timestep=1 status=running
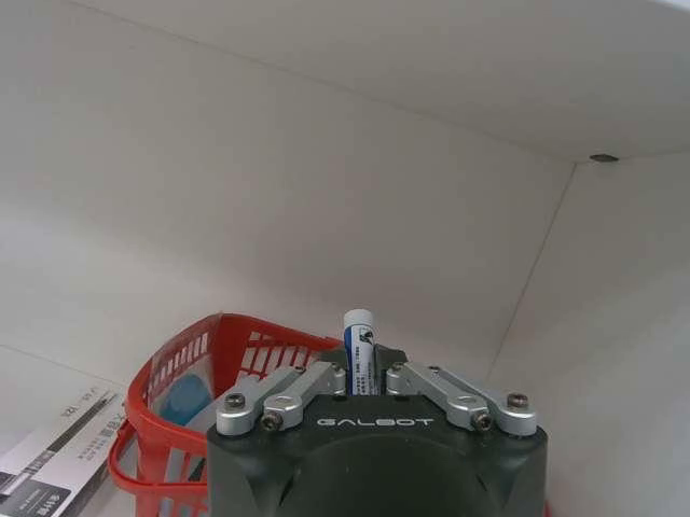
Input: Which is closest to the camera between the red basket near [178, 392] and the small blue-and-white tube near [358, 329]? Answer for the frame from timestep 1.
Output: The small blue-and-white tube.
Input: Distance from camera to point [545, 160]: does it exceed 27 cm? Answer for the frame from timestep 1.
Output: Yes.
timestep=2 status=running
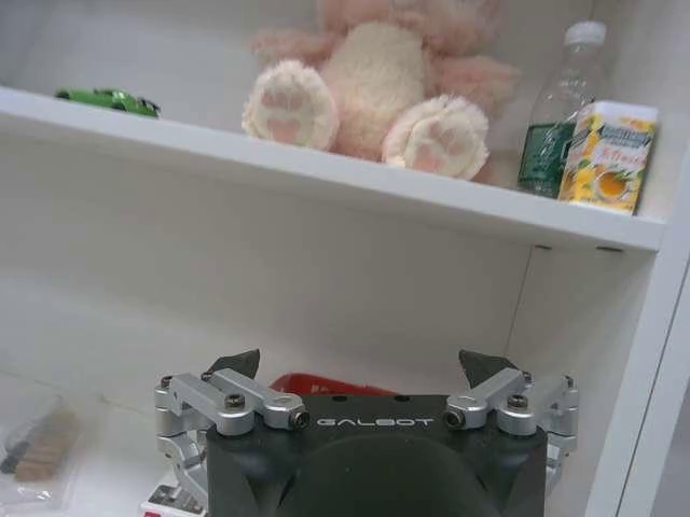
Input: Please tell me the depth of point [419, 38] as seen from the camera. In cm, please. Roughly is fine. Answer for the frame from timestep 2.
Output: ~39 cm.
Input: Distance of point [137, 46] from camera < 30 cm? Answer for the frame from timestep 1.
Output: No.
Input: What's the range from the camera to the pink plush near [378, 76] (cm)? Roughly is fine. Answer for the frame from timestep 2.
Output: ~37 cm.
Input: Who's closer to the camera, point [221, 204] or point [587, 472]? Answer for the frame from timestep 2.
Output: Point [587, 472].
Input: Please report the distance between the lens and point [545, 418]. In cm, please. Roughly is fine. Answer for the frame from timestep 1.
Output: ~28 cm.
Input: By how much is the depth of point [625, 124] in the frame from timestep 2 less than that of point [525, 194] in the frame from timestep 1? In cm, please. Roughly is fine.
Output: 7 cm.
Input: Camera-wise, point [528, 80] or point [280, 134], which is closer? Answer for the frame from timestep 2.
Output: Point [280, 134].
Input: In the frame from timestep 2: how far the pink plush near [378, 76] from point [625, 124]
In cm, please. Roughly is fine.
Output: ~19 cm.
